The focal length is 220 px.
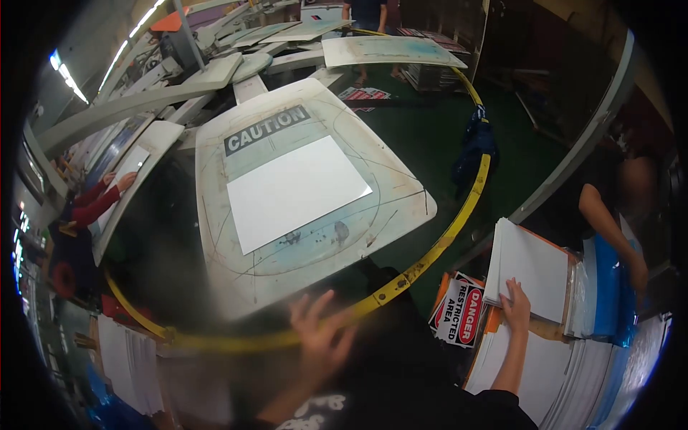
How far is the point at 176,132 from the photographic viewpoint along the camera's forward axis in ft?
2.644

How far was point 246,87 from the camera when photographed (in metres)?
0.921

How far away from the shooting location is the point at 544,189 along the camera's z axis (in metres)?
0.384

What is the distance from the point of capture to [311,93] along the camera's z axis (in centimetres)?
78.6

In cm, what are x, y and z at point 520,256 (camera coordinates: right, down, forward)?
(51.2, 11.1, 50.2)

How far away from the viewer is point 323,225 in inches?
20.24

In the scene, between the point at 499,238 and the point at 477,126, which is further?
the point at 477,126

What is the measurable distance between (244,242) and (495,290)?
2.143 feet

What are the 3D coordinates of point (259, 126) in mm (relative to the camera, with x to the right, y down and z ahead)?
(-327, -343, 713)

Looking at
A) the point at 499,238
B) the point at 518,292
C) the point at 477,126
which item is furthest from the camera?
the point at 477,126

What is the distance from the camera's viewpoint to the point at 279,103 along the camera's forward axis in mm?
781

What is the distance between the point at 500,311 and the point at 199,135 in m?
1.259

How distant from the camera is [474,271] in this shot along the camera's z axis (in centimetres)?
151.2

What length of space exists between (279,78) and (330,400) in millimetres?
2050

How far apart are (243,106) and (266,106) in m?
0.138

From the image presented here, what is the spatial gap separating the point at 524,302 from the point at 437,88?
2298 mm

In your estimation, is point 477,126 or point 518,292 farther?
point 477,126

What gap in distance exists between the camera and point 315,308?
0.294 meters

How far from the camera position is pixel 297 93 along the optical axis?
0.802 meters

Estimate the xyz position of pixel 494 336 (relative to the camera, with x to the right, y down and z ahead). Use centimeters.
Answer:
(36.8, 29.7, 40.5)

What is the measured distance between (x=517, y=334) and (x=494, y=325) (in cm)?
10.3

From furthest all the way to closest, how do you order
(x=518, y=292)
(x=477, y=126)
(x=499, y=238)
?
(x=477, y=126) → (x=499, y=238) → (x=518, y=292)
